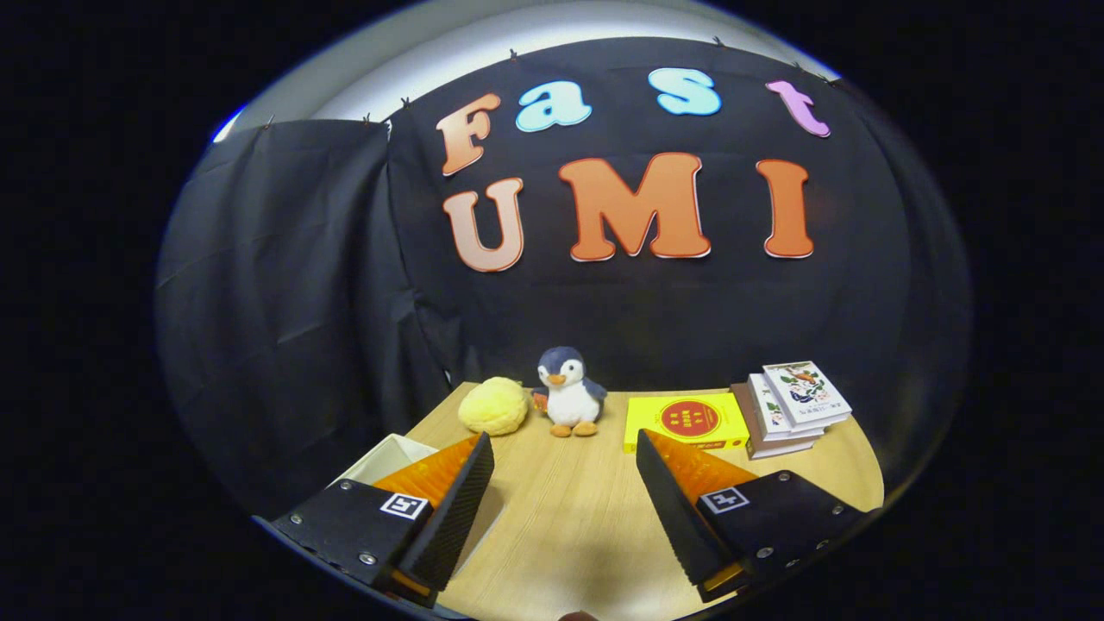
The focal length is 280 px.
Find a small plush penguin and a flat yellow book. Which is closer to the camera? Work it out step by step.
Small plush penguin: pixel (569, 391), depth ~ 60.2 cm
Flat yellow book: pixel (686, 421), depth ~ 51.7 cm
Compare the depths: 51.7 < 60.2
Closer to the camera: flat yellow book
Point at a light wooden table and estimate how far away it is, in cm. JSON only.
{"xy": [560, 527], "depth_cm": 34.7}
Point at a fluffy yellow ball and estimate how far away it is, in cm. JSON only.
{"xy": [492, 404], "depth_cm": 60.1}
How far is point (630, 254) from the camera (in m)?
0.689
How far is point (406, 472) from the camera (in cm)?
9.3
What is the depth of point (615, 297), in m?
0.750
